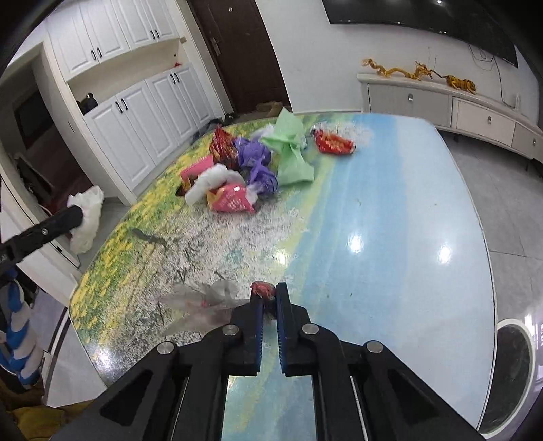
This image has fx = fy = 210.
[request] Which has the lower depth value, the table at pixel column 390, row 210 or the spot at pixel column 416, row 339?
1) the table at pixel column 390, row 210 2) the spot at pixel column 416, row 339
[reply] 2) the spot at pixel column 416, row 339
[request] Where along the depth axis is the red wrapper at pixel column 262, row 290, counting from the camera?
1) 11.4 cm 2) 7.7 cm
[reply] 1) 11.4 cm
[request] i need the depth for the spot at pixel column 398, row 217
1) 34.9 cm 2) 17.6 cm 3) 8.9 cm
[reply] 2) 17.6 cm
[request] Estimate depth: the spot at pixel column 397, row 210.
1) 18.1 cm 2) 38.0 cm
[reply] 1) 18.1 cm
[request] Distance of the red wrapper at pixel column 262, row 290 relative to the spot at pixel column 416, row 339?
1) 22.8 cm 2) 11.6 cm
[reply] 2) 11.6 cm
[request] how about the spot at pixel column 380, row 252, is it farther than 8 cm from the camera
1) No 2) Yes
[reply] 2) Yes
